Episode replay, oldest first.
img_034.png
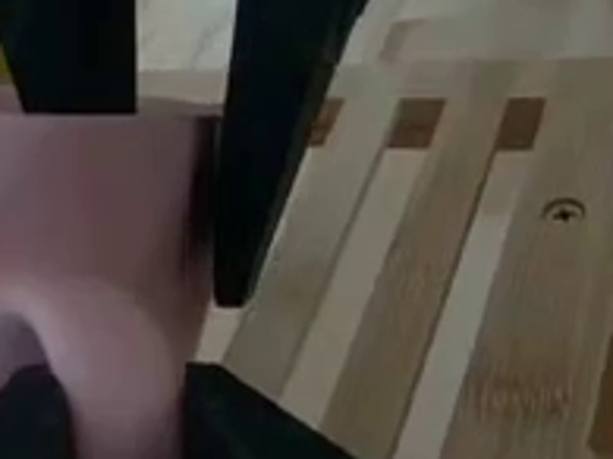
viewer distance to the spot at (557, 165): 24.7 cm
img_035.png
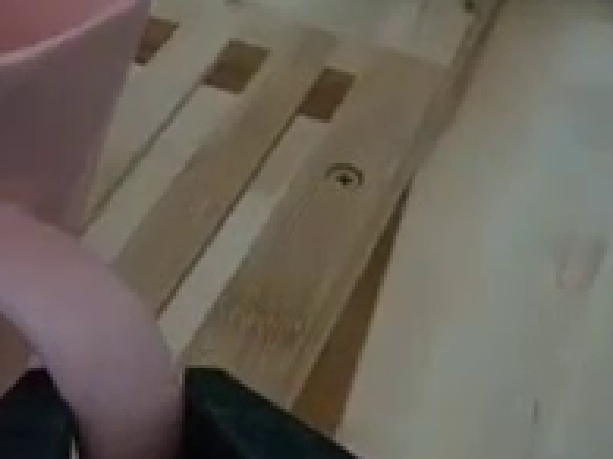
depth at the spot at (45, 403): 9.1 cm
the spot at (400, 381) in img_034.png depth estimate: 20.9 cm
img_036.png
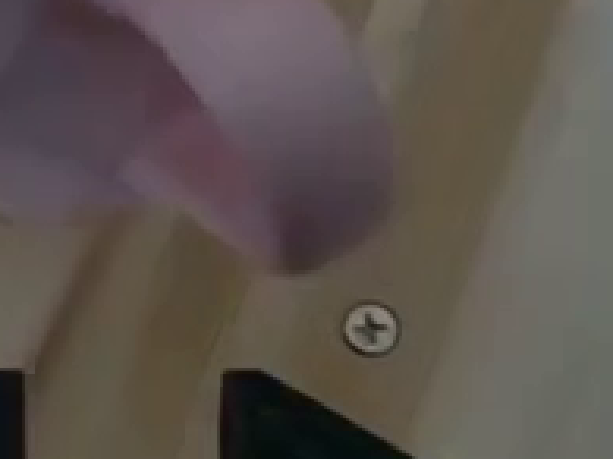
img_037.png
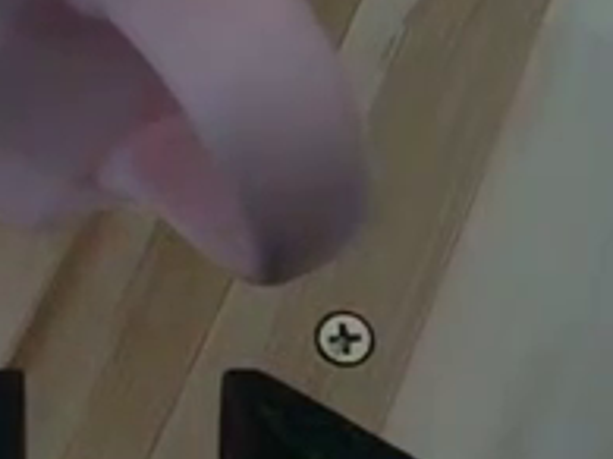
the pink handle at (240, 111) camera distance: 8.1 cm
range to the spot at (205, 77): 8.0 cm
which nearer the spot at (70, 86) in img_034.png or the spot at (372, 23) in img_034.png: the spot at (70, 86) in img_034.png
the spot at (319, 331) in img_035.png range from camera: 21.4 cm
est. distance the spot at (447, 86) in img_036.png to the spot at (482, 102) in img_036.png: 1.2 cm
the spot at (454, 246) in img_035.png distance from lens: 48.4 cm
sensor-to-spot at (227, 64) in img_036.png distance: 8.4 cm
